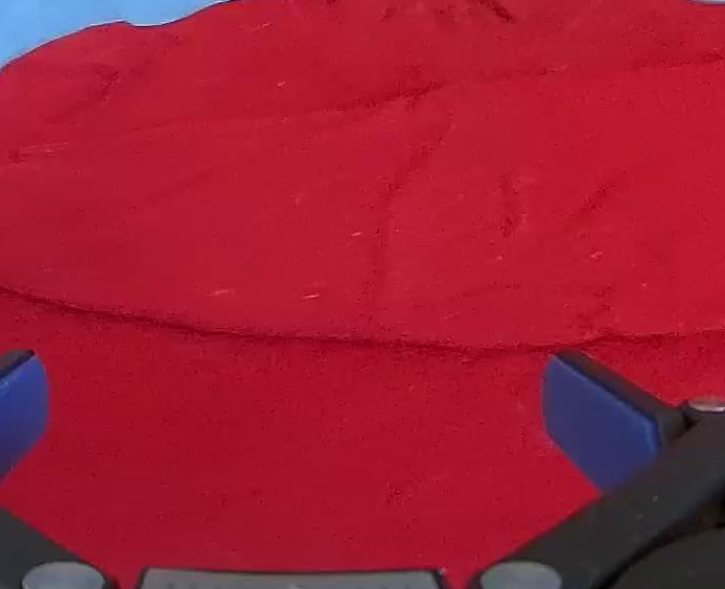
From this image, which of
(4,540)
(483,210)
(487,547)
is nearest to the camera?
(4,540)

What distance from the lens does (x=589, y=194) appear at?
27.5 cm

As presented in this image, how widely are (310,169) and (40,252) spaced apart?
0.342ft

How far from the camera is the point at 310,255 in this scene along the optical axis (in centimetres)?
25.9

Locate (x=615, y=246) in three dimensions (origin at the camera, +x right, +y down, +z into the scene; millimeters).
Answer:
(89, -15, 260)

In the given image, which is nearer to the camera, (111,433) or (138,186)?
(111,433)

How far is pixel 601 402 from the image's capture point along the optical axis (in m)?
0.109

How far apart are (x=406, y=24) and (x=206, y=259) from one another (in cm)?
15.5

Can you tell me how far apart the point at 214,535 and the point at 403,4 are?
255mm

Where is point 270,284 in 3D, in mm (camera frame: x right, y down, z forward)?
(-30, -3, 253)

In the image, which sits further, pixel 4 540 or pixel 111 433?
pixel 111 433

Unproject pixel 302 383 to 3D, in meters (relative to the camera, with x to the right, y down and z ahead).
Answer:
(-0.018, 0.027, 0.235)

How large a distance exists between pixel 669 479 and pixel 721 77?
0.295 m

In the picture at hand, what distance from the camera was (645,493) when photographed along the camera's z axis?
75mm

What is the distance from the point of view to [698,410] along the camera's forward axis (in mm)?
92

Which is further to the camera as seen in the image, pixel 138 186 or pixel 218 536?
pixel 138 186

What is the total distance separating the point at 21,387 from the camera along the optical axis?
0.108 metres

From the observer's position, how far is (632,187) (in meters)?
0.276

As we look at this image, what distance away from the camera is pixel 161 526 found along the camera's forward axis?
0.208 meters

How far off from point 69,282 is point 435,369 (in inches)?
4.96

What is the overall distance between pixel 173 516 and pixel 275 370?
0.056 m

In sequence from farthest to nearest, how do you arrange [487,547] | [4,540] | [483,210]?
1. [483,210]
2. [487,547]
3. [4,540]

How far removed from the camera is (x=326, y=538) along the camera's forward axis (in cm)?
20.8
